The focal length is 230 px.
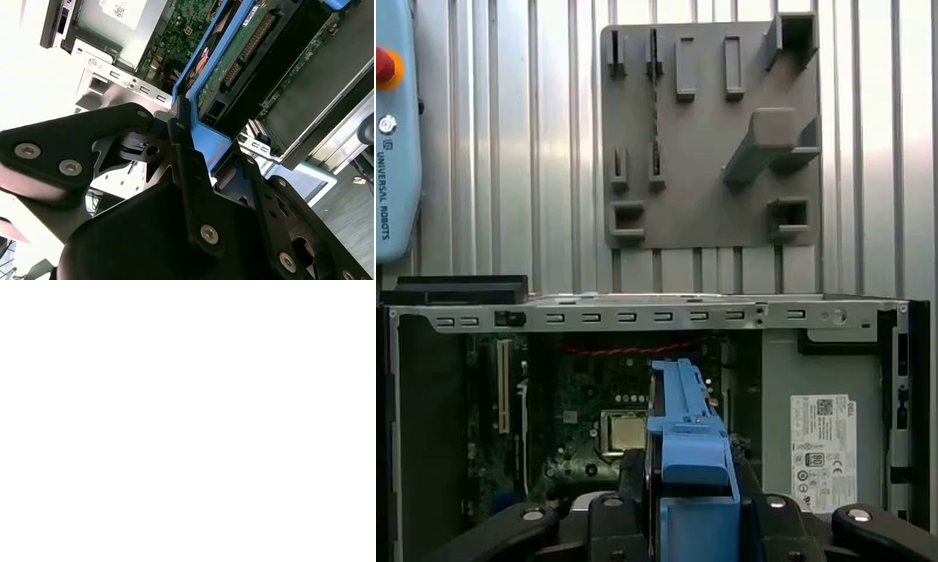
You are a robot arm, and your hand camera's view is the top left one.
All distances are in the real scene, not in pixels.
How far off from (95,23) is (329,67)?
324mm

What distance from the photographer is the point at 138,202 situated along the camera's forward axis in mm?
73

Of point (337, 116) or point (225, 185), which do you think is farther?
point (337, 116)

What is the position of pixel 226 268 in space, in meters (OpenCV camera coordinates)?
(0.012, 0.038, 0.066)

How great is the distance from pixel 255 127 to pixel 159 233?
1.199 ft

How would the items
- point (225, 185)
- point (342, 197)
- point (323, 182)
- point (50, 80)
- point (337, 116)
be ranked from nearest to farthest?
point (225, 185) < point (337, 116) < point (50, 80) < point (323, 182) < point (342, 197)

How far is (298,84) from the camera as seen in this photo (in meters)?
0.401

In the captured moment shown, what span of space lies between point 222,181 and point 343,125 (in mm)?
489

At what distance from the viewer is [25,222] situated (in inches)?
2.67

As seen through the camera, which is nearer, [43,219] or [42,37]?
[43,219]

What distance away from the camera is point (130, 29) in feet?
0.831

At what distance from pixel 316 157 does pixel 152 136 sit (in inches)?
21.25

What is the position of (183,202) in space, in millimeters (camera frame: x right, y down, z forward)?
(-1, 20, 74)

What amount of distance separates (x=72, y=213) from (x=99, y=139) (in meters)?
0.029

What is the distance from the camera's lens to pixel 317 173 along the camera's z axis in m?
0.525

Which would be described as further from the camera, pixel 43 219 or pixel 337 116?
pixel 337 116

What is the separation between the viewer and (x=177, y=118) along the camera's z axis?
0.123 meters

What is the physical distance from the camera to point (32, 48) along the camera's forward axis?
1.337 ft

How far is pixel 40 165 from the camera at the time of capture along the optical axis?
0.066 meters

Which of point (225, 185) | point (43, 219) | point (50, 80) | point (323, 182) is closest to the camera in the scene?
point (43, 219)

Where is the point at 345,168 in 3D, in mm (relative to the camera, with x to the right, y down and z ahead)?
(1111, 211, 1598)

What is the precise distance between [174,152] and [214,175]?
0.164ft

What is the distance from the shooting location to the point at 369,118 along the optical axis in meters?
0.487
